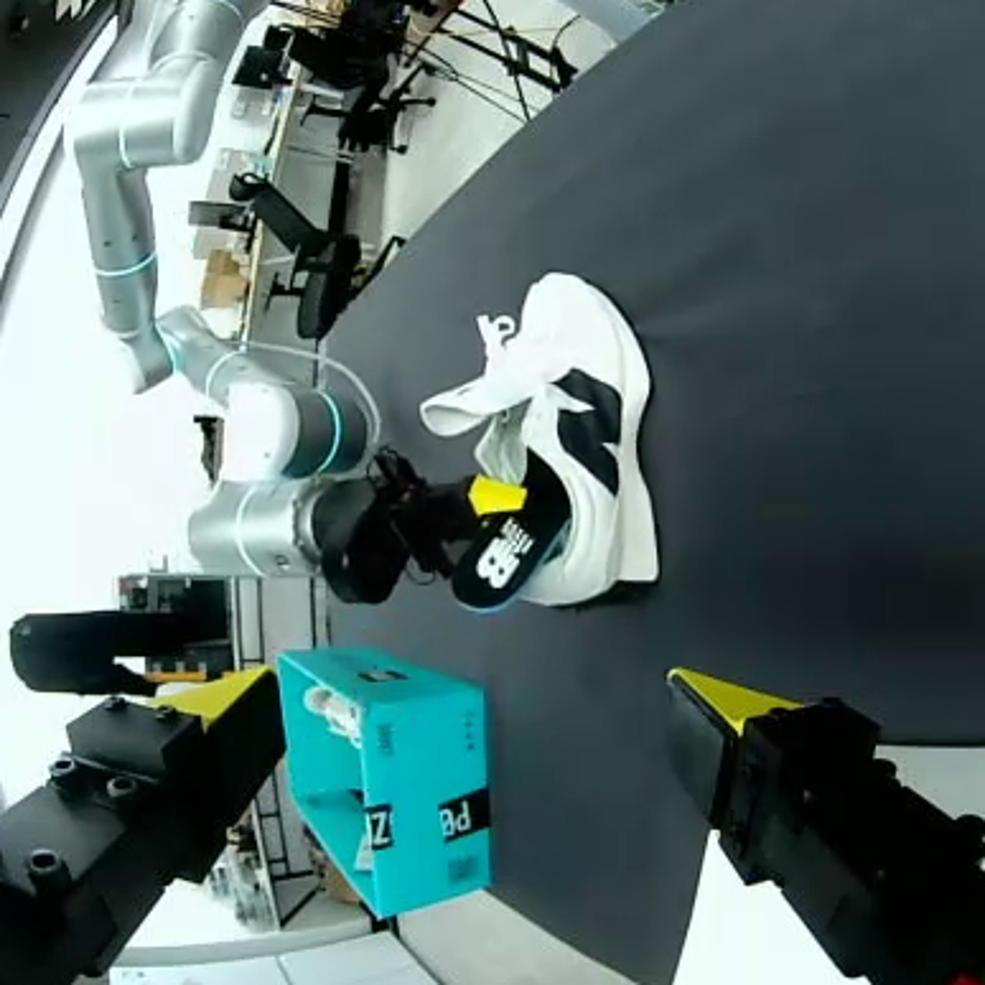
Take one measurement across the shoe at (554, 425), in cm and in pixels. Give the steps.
Real size ≈ 25.4 cm
Edge pixels: (495, 318), (640, 581)
Size in pixels = sqrt((640 - 495)^2 + (581 - 318)^2) = 300 px
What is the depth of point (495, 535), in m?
0.391
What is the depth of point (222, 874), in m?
2.488
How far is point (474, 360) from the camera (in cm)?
64.9
